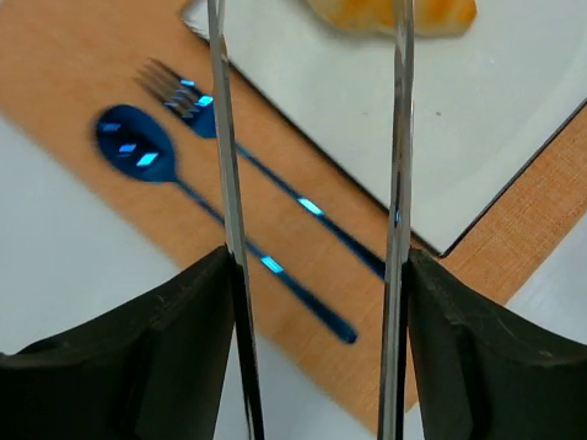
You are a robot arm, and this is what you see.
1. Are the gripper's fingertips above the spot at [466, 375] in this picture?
Yes.
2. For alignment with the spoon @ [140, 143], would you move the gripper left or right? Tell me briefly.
Left, that's it.
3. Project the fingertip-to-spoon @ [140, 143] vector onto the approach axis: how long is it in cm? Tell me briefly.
Looks like 14.7 centimetres.
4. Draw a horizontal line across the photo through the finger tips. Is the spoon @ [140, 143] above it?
Yes.
